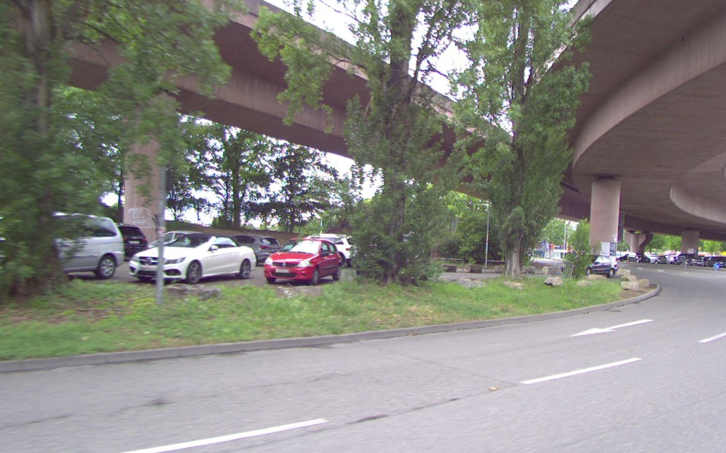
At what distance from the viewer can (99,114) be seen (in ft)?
27.9

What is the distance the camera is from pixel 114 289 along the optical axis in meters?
10.4

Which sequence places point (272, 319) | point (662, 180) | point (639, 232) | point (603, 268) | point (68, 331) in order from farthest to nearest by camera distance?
point (639, 232) > point (662, 180) > point (603, 268) > point (272, 319) > point (68, 331)

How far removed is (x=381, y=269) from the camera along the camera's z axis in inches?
569

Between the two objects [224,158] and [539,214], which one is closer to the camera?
[539,214]

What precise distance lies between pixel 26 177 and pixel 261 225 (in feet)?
92.9

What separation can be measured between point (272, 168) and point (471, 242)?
15373mm

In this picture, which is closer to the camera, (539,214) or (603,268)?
(539,214)

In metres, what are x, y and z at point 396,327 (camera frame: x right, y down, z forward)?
(0.67, 1.97, 9.99)

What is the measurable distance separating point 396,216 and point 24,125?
30.5 feet

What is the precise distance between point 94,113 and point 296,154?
3475cm

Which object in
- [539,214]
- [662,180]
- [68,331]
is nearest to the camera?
[68,331]

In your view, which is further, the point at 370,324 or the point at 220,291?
the point at 220,291

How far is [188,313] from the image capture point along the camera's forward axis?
9.25 meters

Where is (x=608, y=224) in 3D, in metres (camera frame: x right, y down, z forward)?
(18.91, -0.11, 38.60)

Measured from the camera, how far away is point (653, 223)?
78192 mm

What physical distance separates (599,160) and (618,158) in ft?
5.14

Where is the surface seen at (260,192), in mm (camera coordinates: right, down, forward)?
(-7641, -2446, 37215)

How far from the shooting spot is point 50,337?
6983mm

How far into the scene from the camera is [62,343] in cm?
682

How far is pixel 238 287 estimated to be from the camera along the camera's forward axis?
12.0 m

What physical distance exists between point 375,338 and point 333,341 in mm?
866

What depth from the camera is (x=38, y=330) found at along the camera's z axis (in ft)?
23.6
